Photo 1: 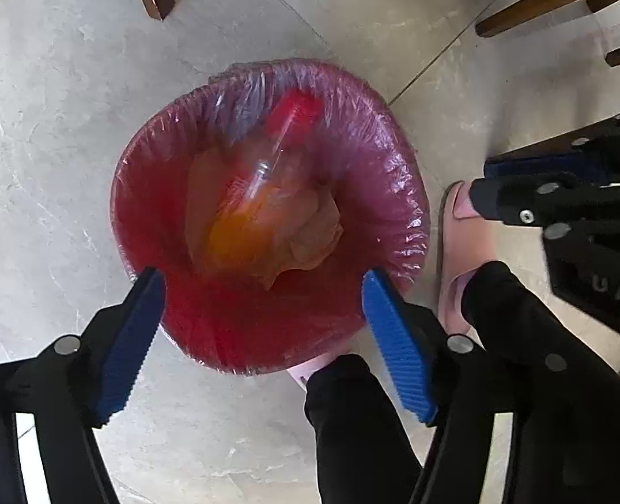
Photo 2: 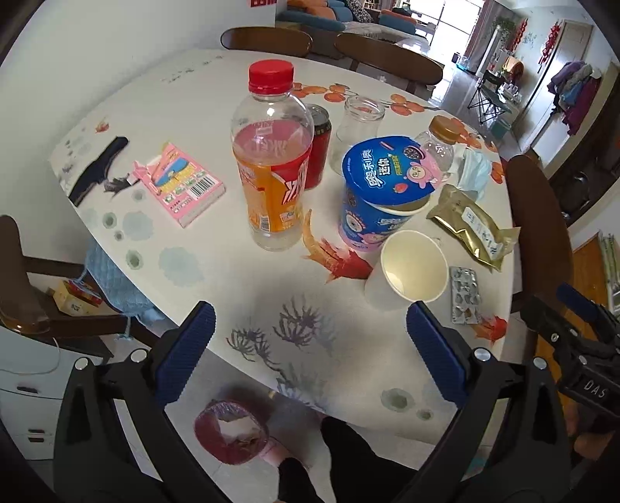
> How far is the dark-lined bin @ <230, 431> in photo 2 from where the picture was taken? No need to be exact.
The dark-lined bin @ <230, 431> in photo 2 sits about 63 cm away.
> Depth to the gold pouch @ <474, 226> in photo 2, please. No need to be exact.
It's about 32 cm away.
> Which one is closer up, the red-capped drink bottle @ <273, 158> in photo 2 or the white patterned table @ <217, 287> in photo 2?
The red-capped drink bottle is nearer.
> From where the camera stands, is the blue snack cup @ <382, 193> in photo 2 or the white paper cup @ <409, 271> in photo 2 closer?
The blue snack cup, by the look of it.
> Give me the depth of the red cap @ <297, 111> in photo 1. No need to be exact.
The red cap @ <297, 111> in photo 1 sits about 26 cm away.
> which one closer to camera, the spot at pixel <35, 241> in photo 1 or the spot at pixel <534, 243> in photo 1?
It looks like the spot at pixel <35, 241> in photo 1 is nearer.
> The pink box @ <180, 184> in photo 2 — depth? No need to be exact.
The depth is 30 cm.
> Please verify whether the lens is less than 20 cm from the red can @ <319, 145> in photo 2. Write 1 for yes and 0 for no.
0
